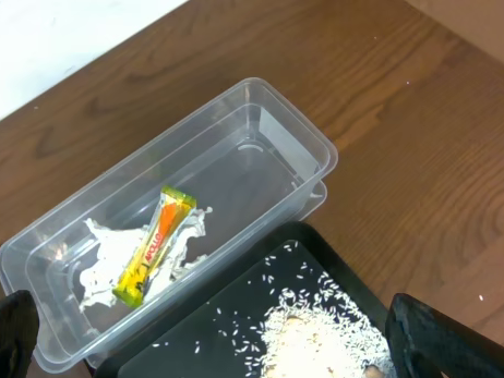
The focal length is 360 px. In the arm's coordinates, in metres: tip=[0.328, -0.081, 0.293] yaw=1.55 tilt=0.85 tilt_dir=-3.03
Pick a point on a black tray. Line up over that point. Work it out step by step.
Black tray: pixel (146, 366)
Spot straight below the gripper: (252, 344)
Gap right in the picture ≈ -0.111 m
Gap up in the picture ≈ -0.022 m
Picture right, in the arm's axes = (cos(yaw), sin(yaw)) = (cos(1.55), sin(1.55)) = (0.021, 1.000)
Picture up, in the arm's axes = (-sin(yaw), cos(yaw)) = (-1.000, 0.021)
Move = gap right * picture right + gap up * picture up = -0.111 * (0.021, 1.000) + (-0.022) * (-1.000, 0.021) = (0.020, -0.111) m
Goal = tip + move = (0.328, -0.081) + (0.020, -0.111) = (0.348, -0.192) m
Length of the move = sqrt(0.020^2 + (-0.111)^2) = 0.113 m
Lined up to begin with (within 0.02 m)? 0.113 >= 0.02, so no
